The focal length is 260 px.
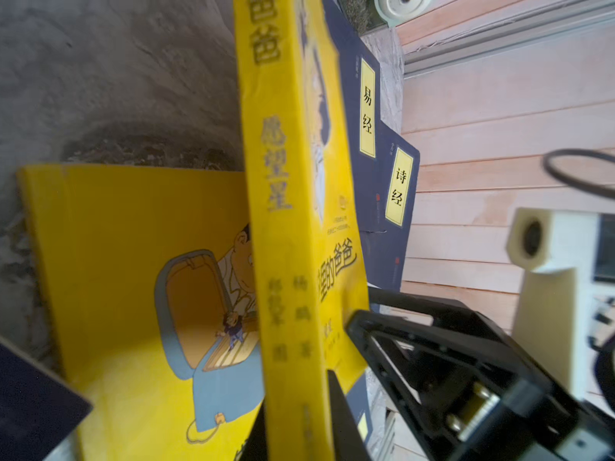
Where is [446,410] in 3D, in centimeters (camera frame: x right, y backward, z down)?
(7.0, -12.9, 8.5)

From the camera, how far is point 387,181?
0.995 ft

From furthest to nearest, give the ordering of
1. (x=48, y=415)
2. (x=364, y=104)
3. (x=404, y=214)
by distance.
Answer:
(x=404, y=214)
(x=364, y=104)
(x=48, y=415)

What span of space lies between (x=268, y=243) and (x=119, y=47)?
105mm

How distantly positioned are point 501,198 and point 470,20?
0.990ft

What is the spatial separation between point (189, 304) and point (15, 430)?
5.7 cm

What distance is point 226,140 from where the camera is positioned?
0.145 m

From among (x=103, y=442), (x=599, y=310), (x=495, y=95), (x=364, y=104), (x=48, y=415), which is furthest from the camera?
(x=495, y=95)

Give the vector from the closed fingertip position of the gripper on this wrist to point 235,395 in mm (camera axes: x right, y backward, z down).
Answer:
(-37, -43, 31)

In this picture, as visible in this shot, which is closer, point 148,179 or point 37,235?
point 37,235

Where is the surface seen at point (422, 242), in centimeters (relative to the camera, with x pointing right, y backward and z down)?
(24.2, -55.0, 2.6)

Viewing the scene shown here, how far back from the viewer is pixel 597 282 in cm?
12.1

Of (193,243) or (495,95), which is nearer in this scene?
(193,243)

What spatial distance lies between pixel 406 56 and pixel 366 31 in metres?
0.339

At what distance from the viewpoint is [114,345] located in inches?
3.53

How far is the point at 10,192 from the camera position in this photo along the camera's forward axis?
77mm

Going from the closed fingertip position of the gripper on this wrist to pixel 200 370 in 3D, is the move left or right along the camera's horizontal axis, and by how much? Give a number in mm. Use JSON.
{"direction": "left", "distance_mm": 49}

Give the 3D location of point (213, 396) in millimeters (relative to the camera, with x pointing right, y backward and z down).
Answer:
(-29, -79, 48)

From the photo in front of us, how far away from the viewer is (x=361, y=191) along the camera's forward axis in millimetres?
258

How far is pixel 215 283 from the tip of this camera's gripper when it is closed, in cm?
6.0

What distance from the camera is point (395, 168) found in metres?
0.316

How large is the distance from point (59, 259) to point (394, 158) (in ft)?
1.034

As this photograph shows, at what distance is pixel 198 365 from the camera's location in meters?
0.117

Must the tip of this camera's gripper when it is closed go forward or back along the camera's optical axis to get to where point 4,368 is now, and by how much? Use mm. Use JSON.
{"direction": "back", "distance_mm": 33}

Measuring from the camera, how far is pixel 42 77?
0.082 metres

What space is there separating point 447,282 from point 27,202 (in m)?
0.592
